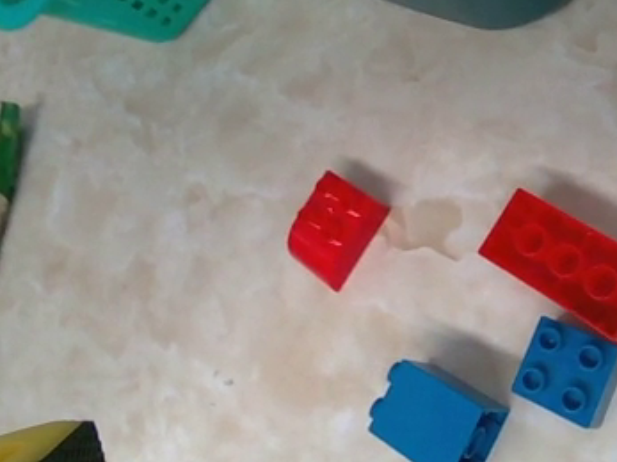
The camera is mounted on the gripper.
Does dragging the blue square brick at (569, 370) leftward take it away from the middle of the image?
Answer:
no
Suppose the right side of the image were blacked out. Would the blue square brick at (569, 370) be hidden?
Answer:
yes
